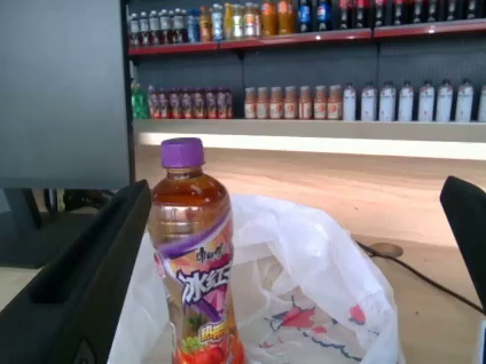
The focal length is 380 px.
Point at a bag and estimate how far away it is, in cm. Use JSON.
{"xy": [312, 292], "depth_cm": 43.4}
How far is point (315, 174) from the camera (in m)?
0.617
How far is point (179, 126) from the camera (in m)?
0.626
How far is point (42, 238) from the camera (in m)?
0.643
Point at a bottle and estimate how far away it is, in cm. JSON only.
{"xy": [189, 219], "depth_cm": 26.7}
